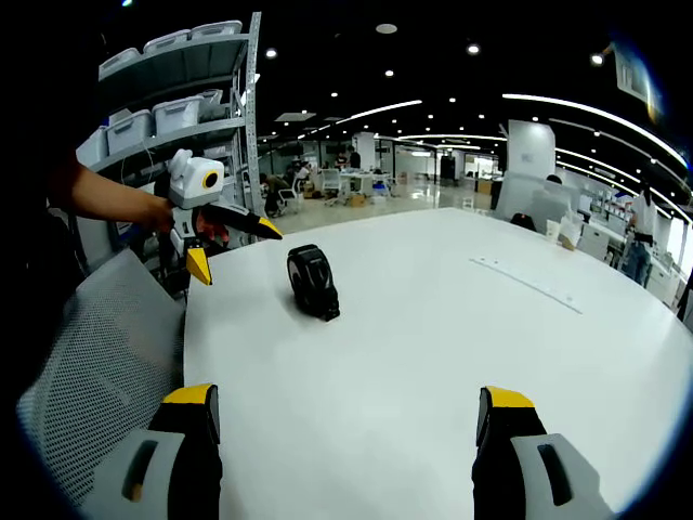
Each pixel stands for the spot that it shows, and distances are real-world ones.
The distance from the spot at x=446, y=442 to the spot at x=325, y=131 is 20 feet.
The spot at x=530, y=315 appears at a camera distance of 1 foot.
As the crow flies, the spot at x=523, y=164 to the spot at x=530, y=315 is 19 feet.
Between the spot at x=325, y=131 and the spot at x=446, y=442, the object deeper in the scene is the spot at x=325, y=131.
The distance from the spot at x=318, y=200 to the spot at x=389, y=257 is 15 feet.
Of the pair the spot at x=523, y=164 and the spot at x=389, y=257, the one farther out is the spot at x=523, y=164.
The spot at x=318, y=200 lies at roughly 15 feet from the camera.
